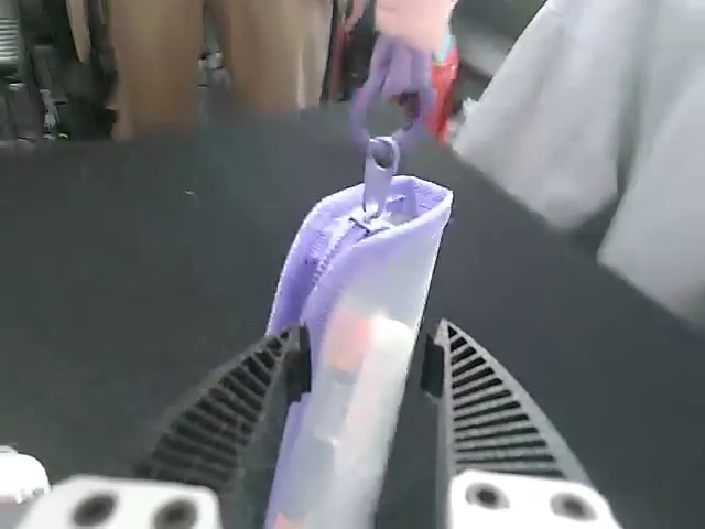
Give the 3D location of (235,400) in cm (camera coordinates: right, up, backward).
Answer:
(-2.3, -2.9, -10.3)

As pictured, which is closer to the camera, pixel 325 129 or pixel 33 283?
pixel 33 283

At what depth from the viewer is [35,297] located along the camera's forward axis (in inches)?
16.52

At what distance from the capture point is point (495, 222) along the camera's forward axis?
1.816 feet

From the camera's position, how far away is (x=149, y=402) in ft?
1.17

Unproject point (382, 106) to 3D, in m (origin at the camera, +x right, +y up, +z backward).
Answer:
(0.056, 0.231, -0.757)

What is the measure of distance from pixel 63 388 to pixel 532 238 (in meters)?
0.46

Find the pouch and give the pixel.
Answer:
(358, 365)

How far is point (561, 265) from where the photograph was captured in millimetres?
508

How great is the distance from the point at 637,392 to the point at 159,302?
15.63 inches

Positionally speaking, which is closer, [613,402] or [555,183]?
[613,402]

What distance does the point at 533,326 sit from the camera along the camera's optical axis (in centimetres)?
44.0

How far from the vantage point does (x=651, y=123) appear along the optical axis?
58.1 cm

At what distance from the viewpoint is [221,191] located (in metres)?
0.56

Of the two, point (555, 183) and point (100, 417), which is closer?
point (100, 417)

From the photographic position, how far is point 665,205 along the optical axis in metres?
0.59

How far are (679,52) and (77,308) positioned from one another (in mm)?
649

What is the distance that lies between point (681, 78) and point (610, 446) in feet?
1.37
